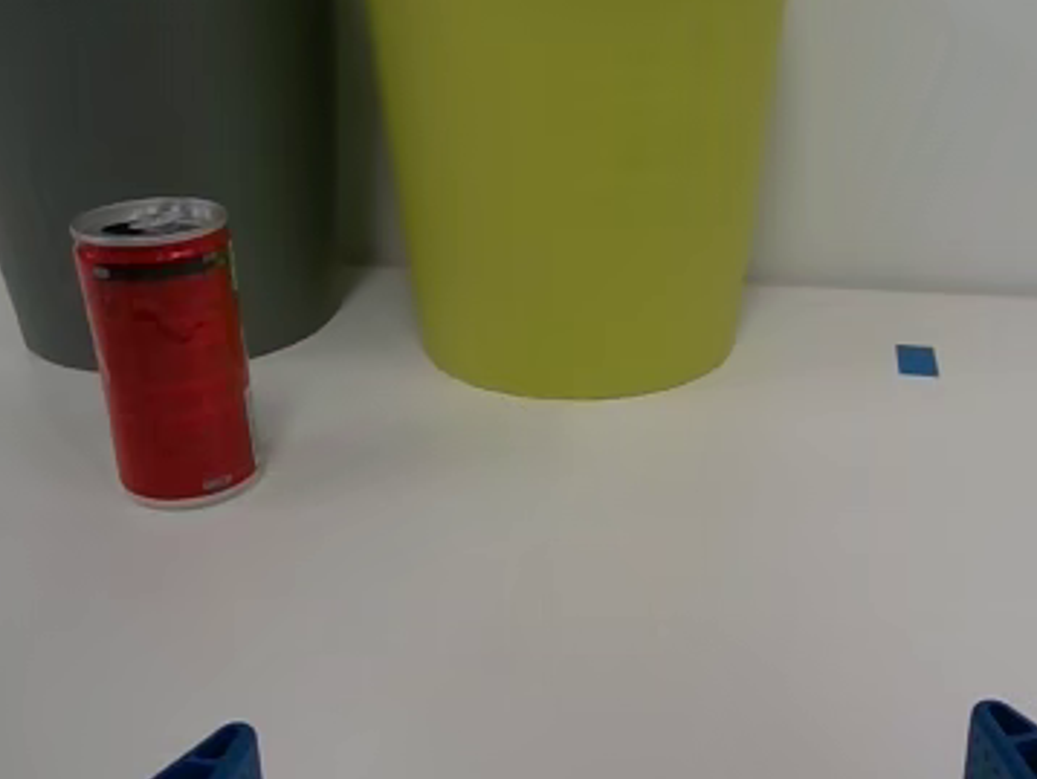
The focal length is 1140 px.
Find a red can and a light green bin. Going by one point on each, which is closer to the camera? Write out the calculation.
Red can: pixel (157, 293), depth ≈ 38.6 cm
Light green bin: pixel (577, 88), depth ≈ 44.5 cm
Depths: 38.6 < 44.5
Answer: red can
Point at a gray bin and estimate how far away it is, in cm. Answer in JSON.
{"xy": [68, 24], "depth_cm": 45.4}
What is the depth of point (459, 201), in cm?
48.3
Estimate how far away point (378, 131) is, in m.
0.653
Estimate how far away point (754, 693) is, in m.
0.335
